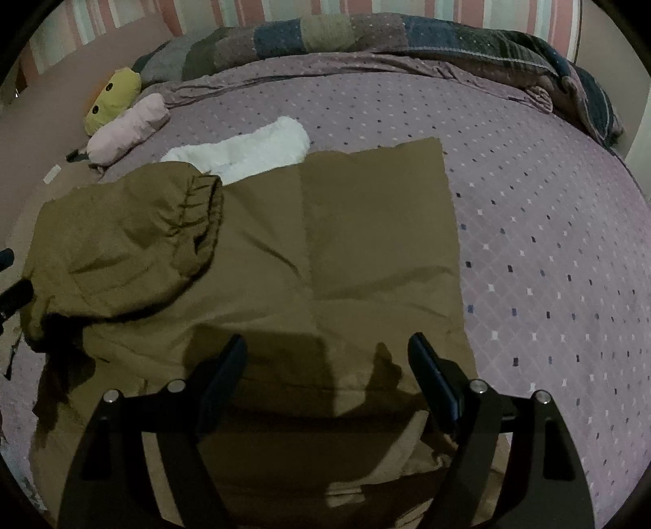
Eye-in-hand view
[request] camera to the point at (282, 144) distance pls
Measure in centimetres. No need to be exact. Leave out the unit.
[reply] 28
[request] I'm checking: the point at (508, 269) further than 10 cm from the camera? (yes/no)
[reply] Yes.
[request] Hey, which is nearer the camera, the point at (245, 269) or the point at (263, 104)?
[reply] point at (245, 269)
